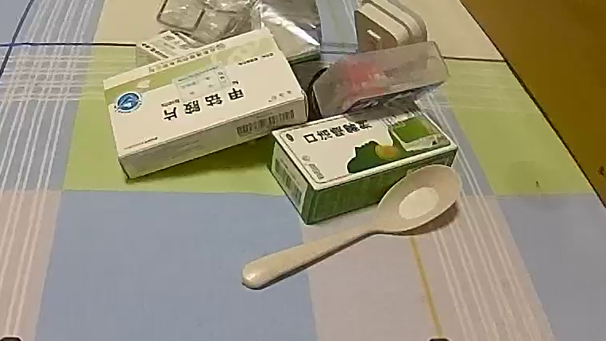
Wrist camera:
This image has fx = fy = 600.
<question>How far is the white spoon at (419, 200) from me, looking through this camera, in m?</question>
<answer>Its depth is about 0.369 m.</answer>
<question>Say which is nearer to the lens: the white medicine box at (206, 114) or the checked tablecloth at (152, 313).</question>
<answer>The checked tablecloth, I think.</answer>
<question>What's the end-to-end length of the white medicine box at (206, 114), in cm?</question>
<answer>Approximately 12.0 cm.</answer>
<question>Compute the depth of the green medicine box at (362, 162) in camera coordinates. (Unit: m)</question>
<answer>0.352 m or so.</answer>
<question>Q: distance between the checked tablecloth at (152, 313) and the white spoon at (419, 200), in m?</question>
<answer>That's roughly 0.184 m.</answer>
